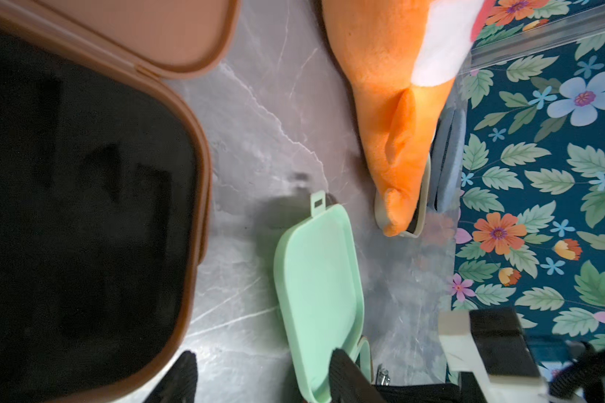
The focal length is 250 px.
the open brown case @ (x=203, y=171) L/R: left
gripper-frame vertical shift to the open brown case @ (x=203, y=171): up: 6 cm
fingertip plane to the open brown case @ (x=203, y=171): 4 cm
